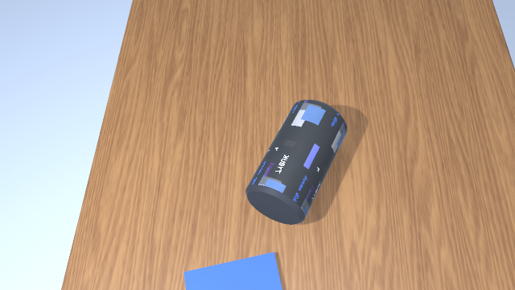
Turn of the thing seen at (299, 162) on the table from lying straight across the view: 63 deg
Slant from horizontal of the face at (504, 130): 0 deg
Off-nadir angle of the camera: 35 deg
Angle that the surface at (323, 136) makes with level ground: 39 deg
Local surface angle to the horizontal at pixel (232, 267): 0 deg
